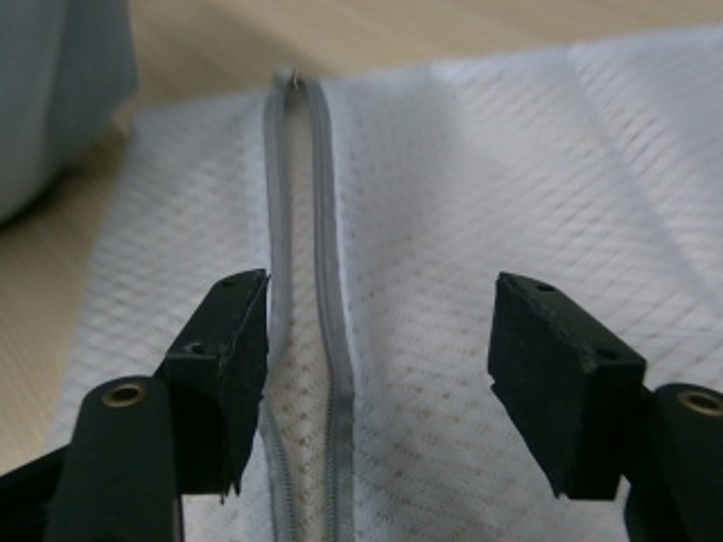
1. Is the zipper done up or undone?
The zipper is undone, with its two sides apart.
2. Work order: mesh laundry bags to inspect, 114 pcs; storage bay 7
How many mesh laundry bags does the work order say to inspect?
The work order says to inspect 114 pcs.
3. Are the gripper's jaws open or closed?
The gripper's jaws are open.
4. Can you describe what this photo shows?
A white mesh fabric item with a grey zipper lies on a light wood-coloured surface. Two black gripper jaws reach in from the lower left and right. Part of a blurry grey-blue object is visible at the top left.
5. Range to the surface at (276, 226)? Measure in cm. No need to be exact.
17 centimetres
